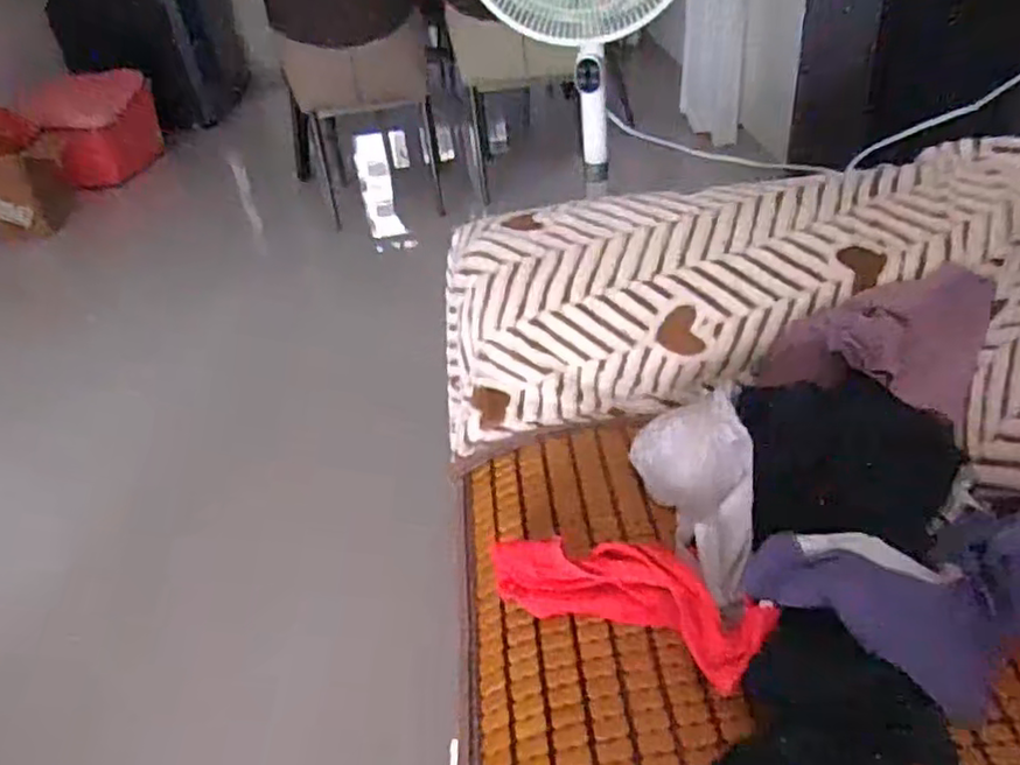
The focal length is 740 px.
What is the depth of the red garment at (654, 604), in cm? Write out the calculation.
Opposite edges: (495, 542), (758, 651)
Actual size ~ 25.6 cm
Apparent size = sqrt((758 - 495)**2 + (651 - 542)**2) = 285 px
Distance from the camera = focal length * actual size / apparent size = 740 * 25.6 / 285 = 66.5 cm
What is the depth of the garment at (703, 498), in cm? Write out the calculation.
Opposite edges: (650, 420), (739, 615)
Actual size ~ 20.9 cm
Apparent size = sqrt((739 - 650)**2 + (615 - 420)**2) = 214 px
Distance from the camera = focal length * actual size / apparent size = 740 * 20.9 / 214 = 72.3 cm
